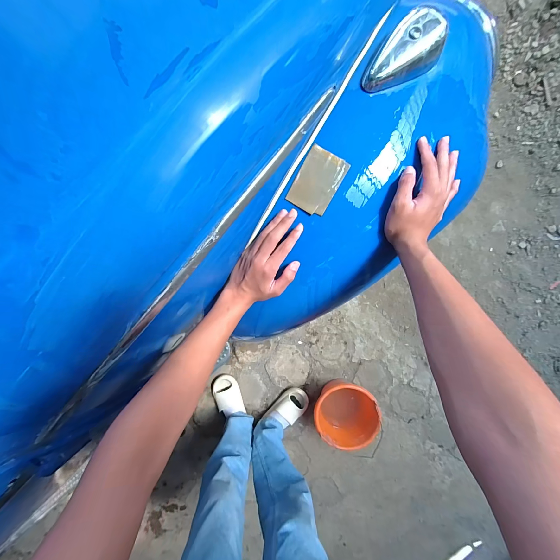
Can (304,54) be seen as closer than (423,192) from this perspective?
Yes

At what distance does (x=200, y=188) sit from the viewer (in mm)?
253

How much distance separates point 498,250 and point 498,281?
0.133 metres

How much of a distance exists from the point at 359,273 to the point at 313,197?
0.160 metres

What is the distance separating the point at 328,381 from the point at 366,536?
28.40 inches

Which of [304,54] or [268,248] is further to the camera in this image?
[268,248]

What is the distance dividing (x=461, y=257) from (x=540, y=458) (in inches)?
44.07

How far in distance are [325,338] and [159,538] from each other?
1212 millimetres

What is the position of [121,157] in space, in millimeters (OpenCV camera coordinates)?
(-143, -111, 220)

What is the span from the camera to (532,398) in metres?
0.183

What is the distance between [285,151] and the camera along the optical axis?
1.061ft

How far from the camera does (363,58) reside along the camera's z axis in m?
0.354

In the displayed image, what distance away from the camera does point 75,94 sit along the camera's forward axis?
0.675 feet

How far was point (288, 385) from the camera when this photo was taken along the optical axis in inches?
42.20

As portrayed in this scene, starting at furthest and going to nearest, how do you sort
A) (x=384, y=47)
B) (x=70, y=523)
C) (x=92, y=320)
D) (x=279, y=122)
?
(x=384, y=47) → (x=279, y=122) → (x=92, y=320) → (x=70, y=523)

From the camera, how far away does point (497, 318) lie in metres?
1.082

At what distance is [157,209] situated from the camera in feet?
0.786

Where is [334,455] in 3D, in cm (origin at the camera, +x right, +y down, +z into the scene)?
(23.5, 75.4, 104.9)

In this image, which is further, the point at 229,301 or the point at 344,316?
the point at 344,316

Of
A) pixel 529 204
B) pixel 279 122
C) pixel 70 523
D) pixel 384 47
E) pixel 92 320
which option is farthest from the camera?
pixel 529 204

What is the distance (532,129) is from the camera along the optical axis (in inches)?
40.35

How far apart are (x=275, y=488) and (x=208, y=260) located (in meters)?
0.767

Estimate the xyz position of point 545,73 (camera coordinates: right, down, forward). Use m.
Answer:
(1.087, -0.847, 0.999)
